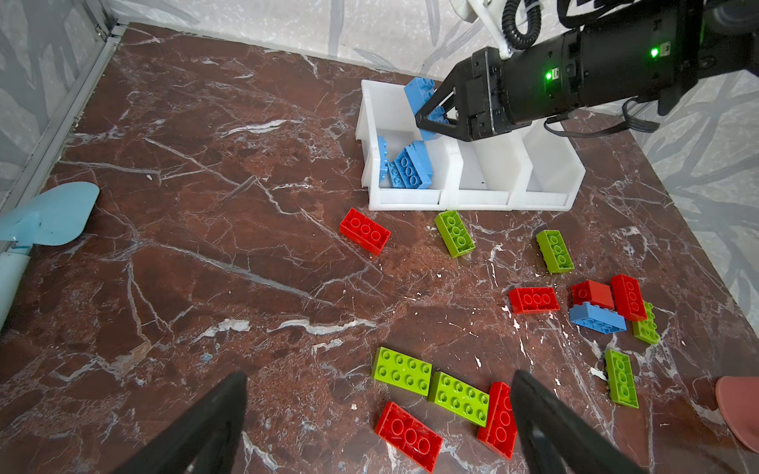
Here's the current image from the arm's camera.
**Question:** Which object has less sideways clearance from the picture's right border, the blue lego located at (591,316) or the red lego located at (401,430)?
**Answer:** the blue lego

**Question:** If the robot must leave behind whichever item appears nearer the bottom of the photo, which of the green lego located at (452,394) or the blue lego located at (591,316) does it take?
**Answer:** the blue lego

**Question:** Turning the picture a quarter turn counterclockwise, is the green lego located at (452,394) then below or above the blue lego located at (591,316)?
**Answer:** below

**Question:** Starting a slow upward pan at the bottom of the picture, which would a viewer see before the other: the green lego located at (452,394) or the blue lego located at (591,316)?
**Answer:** the green lego

